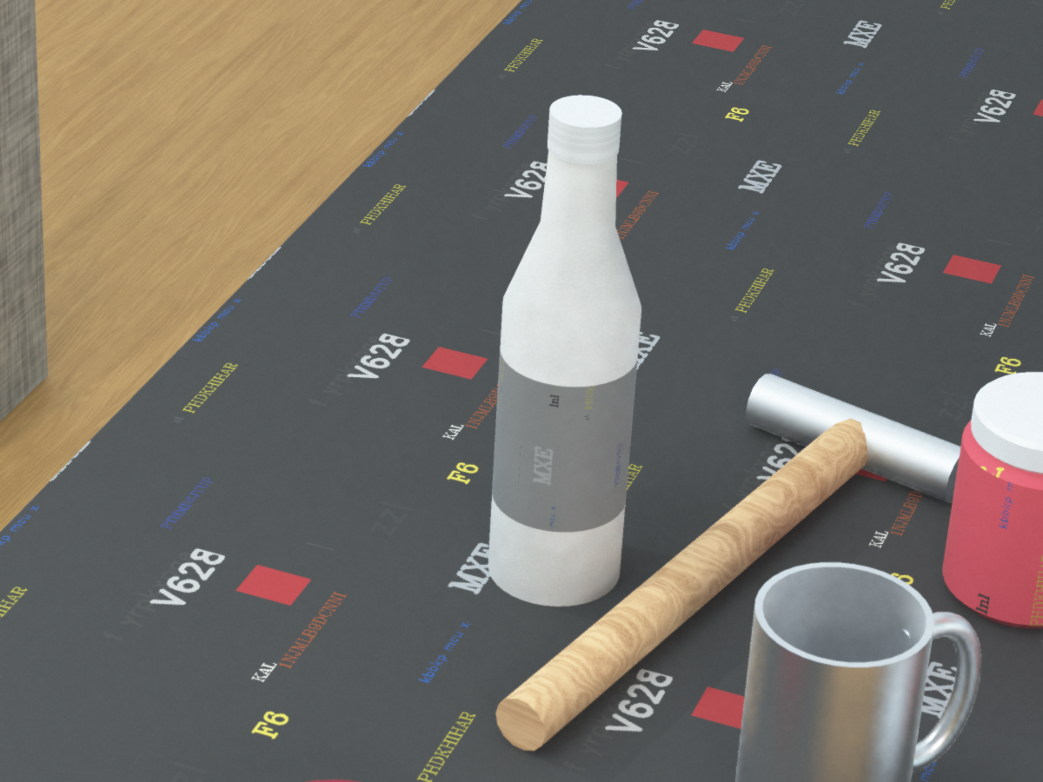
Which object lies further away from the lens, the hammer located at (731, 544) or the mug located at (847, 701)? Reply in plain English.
It's the hammer.

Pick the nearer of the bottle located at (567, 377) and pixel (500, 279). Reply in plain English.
The bottle located at (567, 377) is closer.

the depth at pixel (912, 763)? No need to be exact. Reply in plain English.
4 feet, roughly.

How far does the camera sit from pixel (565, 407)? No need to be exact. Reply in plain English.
Around 4 feet.

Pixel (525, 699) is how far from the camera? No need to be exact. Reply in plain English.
That's 4 feet.

